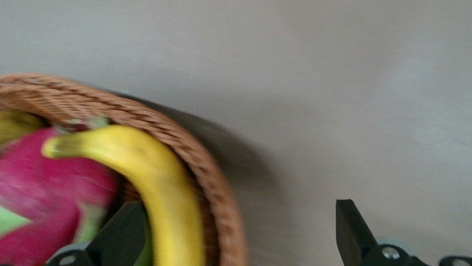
From the tips of the fingers, how far forward along the approach axis is the oval wicker basket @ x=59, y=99?
Answer:
14.7 cm
Relative move from jaws to the yellow banana @ x=8, y=124?
Answer:
22.7 cm to the left, 0.9 cm up, 14.7 cm forward
how far to strafe and how far to raise or lower to aim at the oval wicker basket
Answer:
17.7 cm to the left, 3.3 cm up
